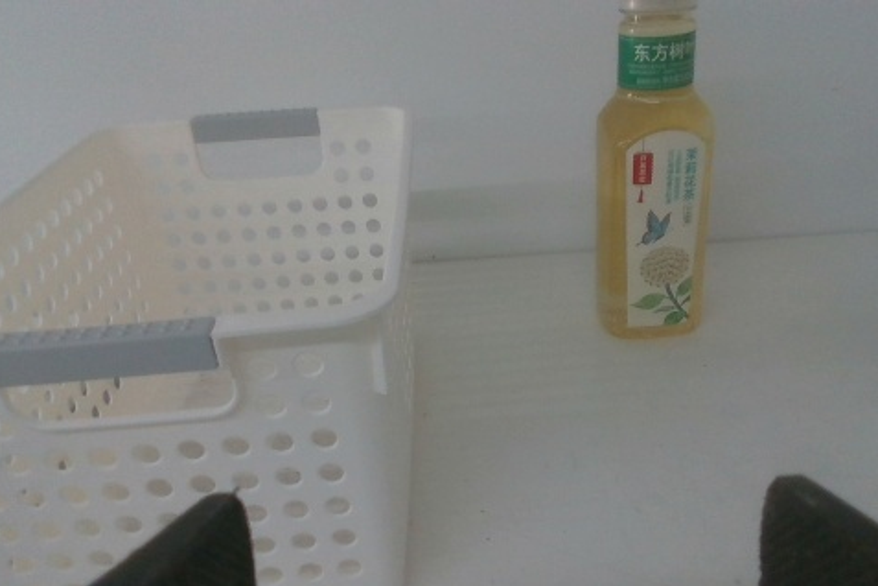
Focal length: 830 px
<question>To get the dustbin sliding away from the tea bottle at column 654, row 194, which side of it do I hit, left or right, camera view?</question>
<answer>Right</answer>
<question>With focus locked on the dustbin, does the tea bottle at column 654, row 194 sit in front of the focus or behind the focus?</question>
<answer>Behind the focus</answer>
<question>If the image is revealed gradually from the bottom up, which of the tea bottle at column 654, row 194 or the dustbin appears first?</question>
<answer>The dustbin</answer>
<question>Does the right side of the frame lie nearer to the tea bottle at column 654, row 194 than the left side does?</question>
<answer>Yes</answer>
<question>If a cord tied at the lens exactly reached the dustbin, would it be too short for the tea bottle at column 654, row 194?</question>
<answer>Yes</answer>
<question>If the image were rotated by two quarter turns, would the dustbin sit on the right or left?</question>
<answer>Right</answer>
